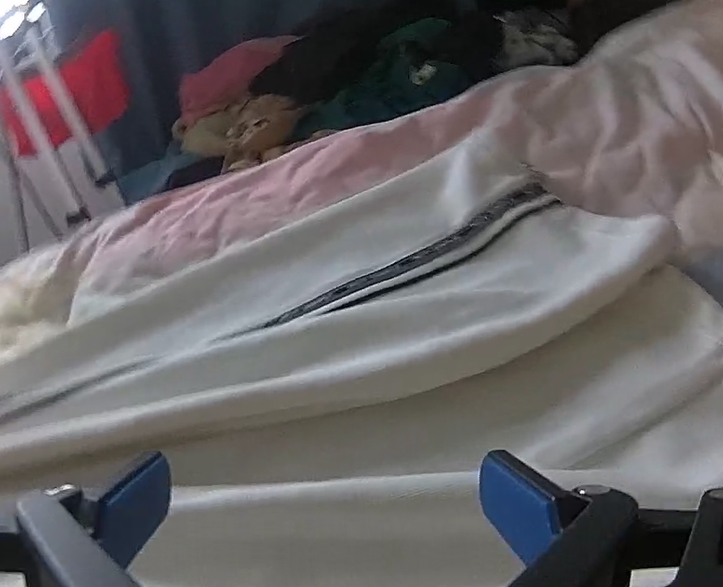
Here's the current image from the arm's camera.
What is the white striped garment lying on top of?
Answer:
A pale pink bed cover
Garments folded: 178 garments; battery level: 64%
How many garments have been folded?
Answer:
178 garments
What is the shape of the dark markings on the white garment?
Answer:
The dark markings are long, narrow stripes.
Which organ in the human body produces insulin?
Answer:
The pancreas
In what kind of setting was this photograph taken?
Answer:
A bedroom
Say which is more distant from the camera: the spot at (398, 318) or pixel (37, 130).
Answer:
Pixel (37, 130) is farther.
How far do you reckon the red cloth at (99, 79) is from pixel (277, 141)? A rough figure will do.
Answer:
Straight line: 42 centimeters.
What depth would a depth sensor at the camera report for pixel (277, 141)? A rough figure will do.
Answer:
Pixel (277, 141) sits about 118 centimeters away.
